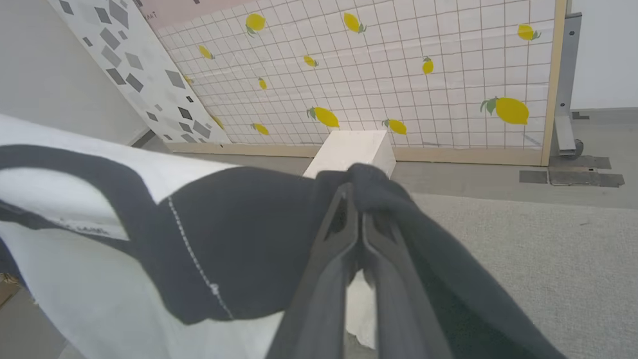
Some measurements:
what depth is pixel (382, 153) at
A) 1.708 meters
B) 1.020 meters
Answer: B) 1.020 meters
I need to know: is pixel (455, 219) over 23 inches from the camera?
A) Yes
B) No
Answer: B) No
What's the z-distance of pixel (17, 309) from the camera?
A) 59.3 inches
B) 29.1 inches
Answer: A) 59.3 inches
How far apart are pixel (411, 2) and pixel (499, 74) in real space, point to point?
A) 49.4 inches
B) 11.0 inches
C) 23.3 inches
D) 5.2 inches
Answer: B) 11.0 inches
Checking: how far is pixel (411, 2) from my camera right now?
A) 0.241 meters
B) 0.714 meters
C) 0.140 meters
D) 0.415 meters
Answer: B) 0.714 meters
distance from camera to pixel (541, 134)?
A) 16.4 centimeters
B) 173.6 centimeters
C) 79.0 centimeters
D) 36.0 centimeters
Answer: C) 79.0 centimeters
